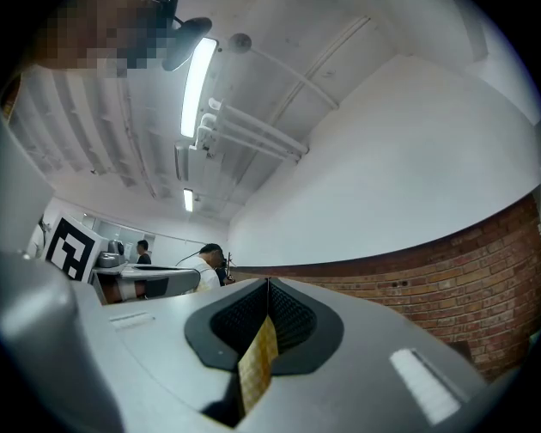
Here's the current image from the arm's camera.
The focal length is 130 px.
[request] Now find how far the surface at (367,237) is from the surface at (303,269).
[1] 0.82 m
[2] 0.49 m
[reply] 1
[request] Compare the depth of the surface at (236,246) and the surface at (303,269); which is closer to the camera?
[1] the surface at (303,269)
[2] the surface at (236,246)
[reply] 1
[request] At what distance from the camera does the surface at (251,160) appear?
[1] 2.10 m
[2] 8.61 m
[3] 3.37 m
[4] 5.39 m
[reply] 1
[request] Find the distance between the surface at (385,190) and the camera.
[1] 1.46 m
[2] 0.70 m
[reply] 2
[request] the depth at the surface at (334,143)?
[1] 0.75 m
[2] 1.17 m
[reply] 2
